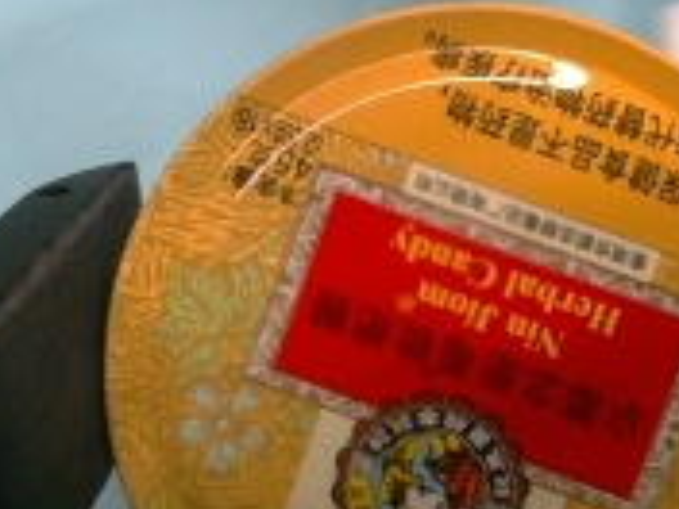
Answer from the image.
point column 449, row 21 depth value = 7.0 cm
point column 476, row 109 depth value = 6.9 cm
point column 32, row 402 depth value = 7.1 cm
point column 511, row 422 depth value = 6.9 cm
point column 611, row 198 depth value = 6.9 cm
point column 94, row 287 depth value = 8.3 cm
